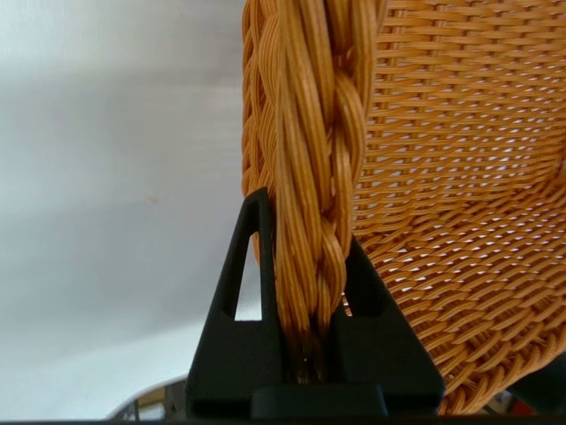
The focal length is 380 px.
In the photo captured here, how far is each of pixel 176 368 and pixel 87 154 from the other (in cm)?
15.5

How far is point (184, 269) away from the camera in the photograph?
8.99 inches

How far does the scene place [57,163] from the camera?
17.0 centimetres

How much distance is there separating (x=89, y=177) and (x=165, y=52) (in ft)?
0.23

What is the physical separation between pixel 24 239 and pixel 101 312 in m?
0.06

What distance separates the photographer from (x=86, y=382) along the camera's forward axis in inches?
8.63

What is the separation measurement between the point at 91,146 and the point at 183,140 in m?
0.04

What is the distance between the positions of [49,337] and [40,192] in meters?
0.08

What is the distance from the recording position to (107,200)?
18.8 centimetres

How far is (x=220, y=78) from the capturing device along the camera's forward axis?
0.646 ft

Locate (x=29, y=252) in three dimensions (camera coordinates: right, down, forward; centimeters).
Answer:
(-12.4, 2.0, 17.7)

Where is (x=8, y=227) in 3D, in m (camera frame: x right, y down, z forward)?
(-0.128, 0.007, 0.169)

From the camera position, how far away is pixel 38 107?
15.8cm

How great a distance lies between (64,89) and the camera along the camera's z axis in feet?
0.53

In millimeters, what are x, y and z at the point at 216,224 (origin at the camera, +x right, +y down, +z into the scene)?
(-41, 7, 228)

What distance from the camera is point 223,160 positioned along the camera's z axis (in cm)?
21.5

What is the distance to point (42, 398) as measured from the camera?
8.16 inches

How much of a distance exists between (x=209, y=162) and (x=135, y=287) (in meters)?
0.08
